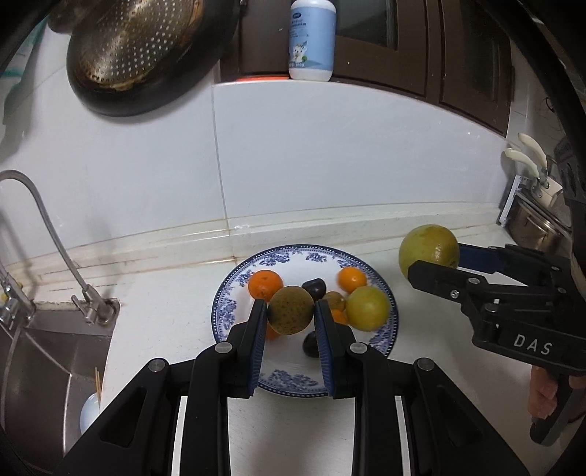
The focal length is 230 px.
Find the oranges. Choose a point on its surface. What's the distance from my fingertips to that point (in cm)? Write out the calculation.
Where the fingertips would meet: at (289, 306), depth ≈ 13.1 cm
Oranges: at (264, 284), depth ≈ 24.9 cm
Ahead = object depth - fingertip depth = 24.9 - 13.1 = 11.8 cm
Right of the fingertips ≈ -2.8 cm
Down from the fingertips ≈ 0.6 cm
Distance = sqrt(ahead^2 + right^2 + down^2) = sqrt(11.8^2 + (-2.8)^2 + 0.6^2) = 12.1 cm
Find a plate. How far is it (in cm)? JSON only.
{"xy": [234, 293], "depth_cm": 26.6}
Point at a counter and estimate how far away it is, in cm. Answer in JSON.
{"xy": [165, 304], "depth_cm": 25.9}
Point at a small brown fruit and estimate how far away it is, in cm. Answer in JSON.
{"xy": [291, 310], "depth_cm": 11.1}
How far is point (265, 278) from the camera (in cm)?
25.2
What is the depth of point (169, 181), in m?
0.251
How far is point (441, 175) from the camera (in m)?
0.333
